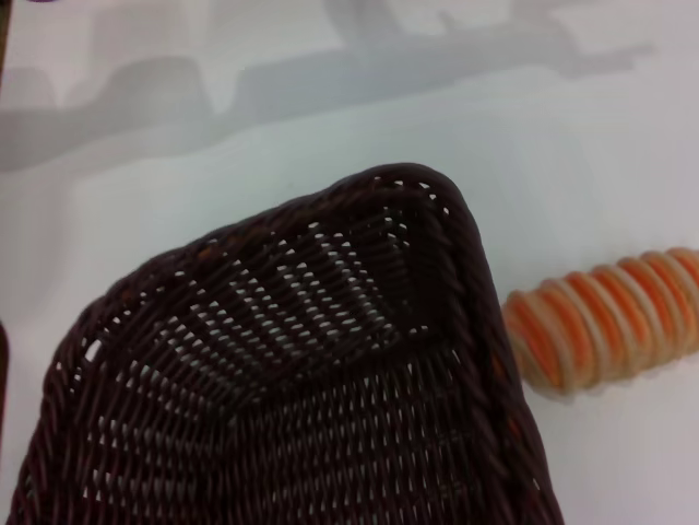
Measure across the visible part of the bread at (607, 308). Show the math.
Actual size ≈ 6.0 cm
Edges: (596, 267), (627, 378)
Size in the image = sqrt((627 - 596)^2 + (378 - 267)^2) = 115 px
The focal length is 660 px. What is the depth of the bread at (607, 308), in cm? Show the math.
Distance from the camera = focal length * actual size / size in the image = 660 * 6.0 / 115 = 34.4 cm
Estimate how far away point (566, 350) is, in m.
0.330
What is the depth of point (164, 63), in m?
0.473
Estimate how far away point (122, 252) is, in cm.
40.3
